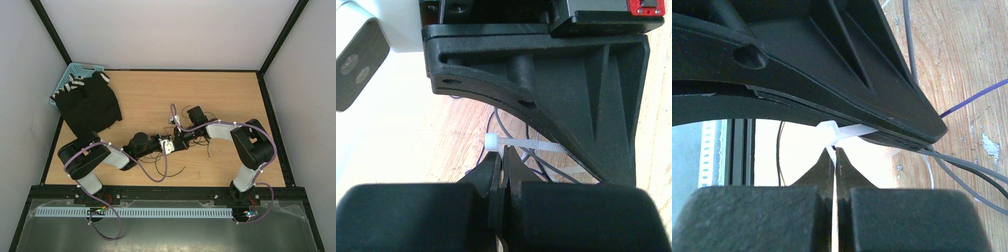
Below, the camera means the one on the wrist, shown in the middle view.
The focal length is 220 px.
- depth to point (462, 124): 29.6 cm.
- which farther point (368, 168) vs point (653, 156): Point (368, 168).
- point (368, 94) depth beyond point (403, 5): 47.7 cm.
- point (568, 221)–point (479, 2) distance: 7.3 cm.
